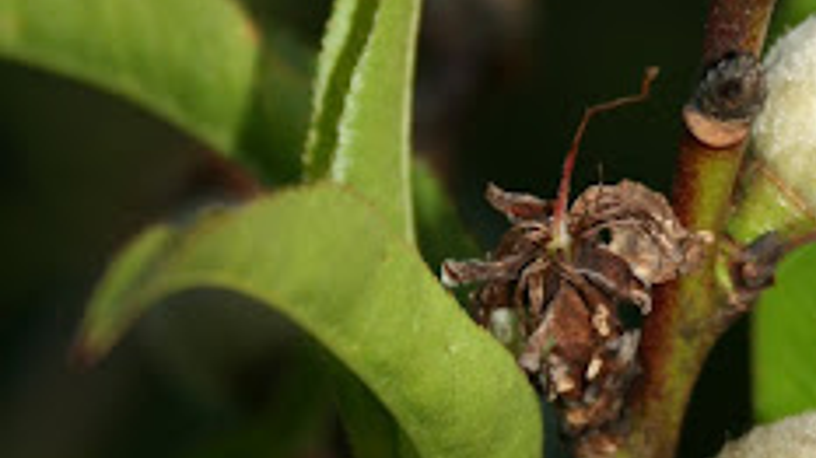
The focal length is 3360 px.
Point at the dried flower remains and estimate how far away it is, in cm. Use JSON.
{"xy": [579, 288], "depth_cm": 15.8}
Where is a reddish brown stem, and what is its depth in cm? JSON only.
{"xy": [691, 295], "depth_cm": 16.0}
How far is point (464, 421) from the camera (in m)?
0.162
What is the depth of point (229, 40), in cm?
18.1
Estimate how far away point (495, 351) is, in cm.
15.9
